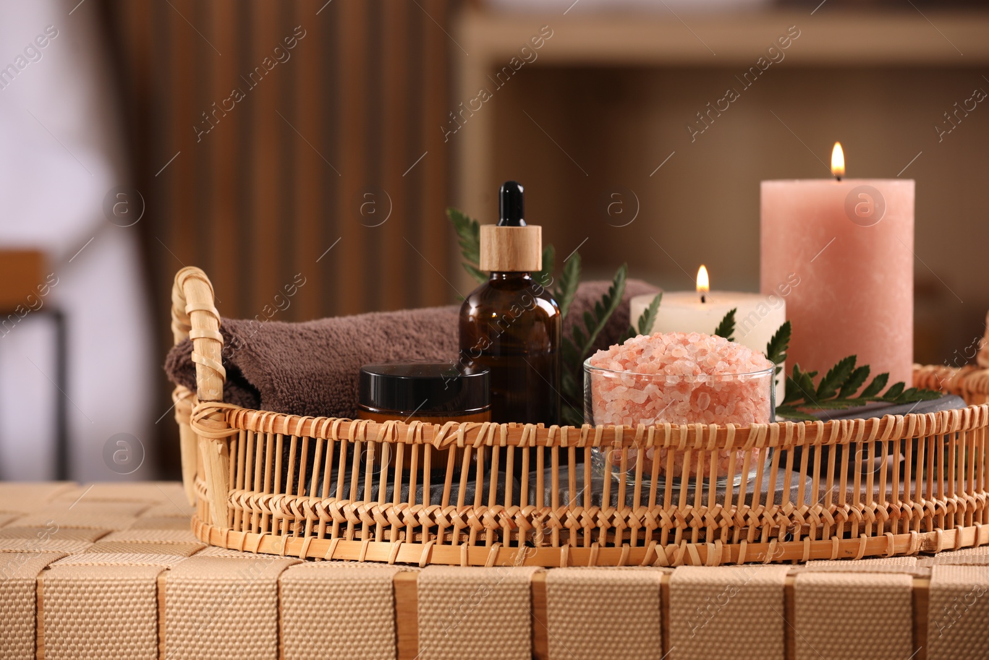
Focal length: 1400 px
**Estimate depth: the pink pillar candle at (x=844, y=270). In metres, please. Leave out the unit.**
0.620

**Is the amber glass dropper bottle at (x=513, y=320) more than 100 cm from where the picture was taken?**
No.

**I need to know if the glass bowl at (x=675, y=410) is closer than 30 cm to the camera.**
No.

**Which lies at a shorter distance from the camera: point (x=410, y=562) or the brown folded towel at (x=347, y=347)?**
point (x=410, y=562)

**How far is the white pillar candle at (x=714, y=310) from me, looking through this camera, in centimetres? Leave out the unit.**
61.2

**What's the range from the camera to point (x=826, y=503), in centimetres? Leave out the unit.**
52.1

